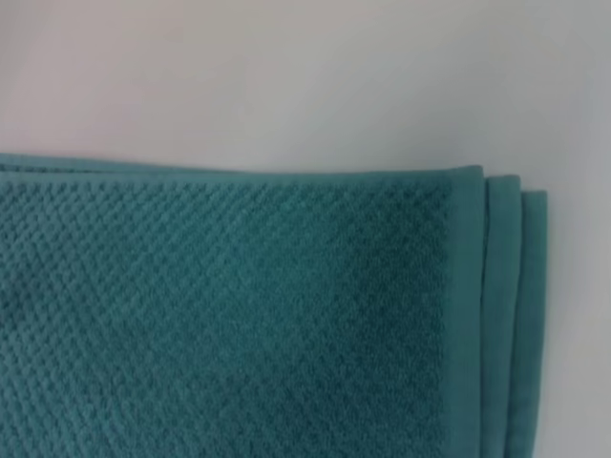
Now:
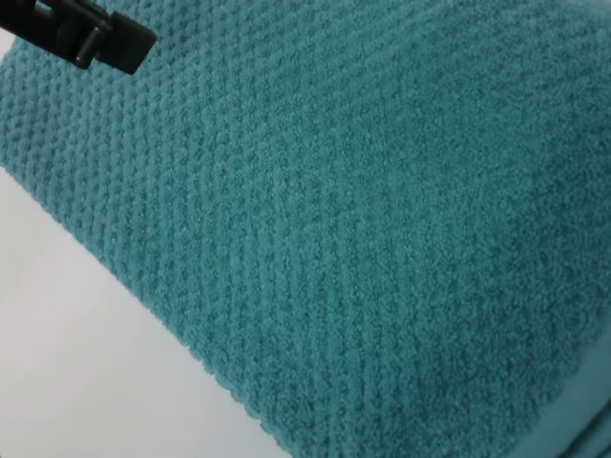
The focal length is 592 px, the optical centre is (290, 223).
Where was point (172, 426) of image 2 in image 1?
out of view
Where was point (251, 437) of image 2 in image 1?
out of view
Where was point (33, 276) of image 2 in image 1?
out of view
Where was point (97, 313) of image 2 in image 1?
out of view
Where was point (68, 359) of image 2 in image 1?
out of view
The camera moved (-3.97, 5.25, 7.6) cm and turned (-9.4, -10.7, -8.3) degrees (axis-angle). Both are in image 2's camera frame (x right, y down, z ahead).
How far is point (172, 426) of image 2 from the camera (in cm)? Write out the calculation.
Same point in image 1: out of view, so can't triangulate
Depth ≈ 24.0 cm
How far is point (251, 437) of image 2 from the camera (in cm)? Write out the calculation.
Same point in image 1: out of view, so can't triangulate
Depth ≈ 22.8 cm
